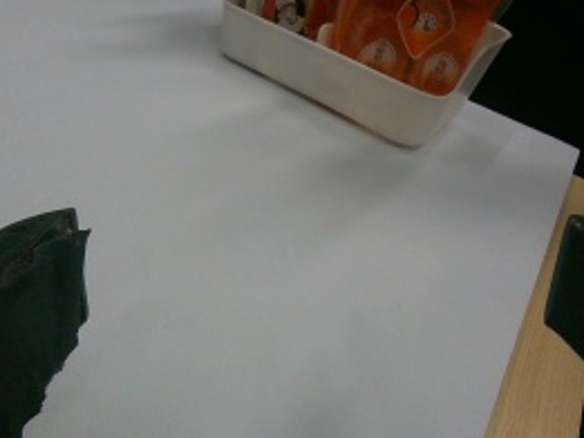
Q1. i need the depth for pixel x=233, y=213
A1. 278 mm.

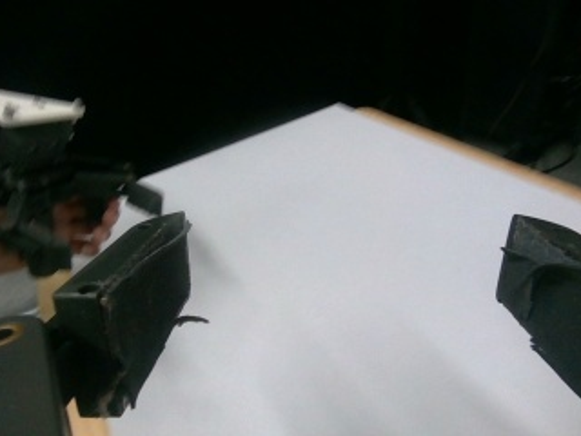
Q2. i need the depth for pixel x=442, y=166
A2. 520 mm.

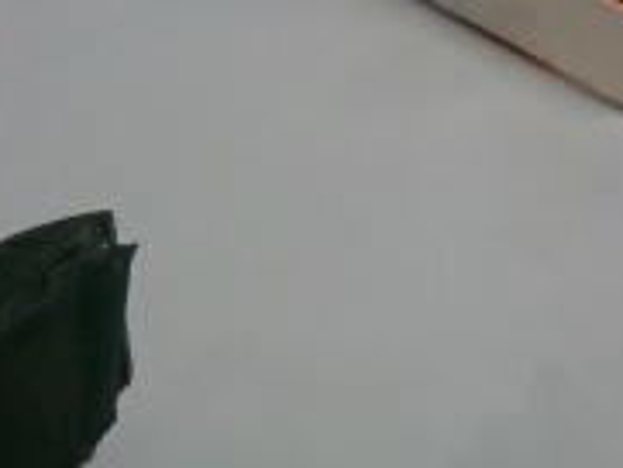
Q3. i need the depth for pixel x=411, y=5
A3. 424 mm.

